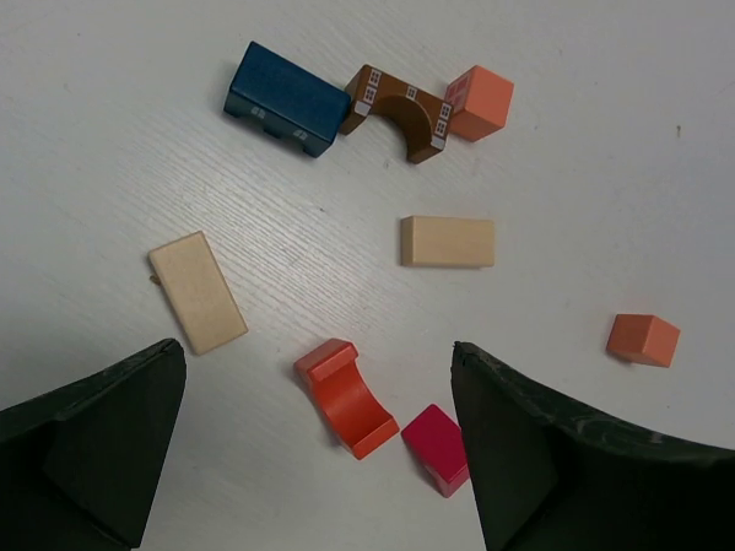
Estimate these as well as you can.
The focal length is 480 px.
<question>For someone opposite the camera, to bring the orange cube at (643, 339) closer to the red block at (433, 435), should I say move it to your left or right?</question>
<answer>Right</answer>
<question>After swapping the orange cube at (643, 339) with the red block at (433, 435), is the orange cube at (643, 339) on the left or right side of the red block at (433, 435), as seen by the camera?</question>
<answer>Left</answer>
